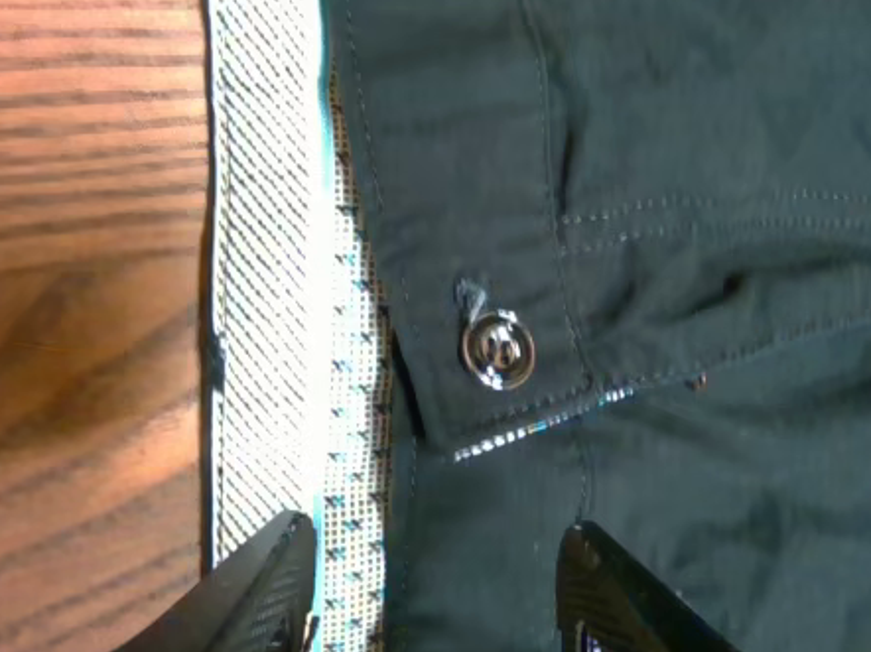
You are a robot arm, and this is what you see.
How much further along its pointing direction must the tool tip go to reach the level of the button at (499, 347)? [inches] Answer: about 1.9 inches
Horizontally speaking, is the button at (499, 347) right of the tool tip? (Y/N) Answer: Y
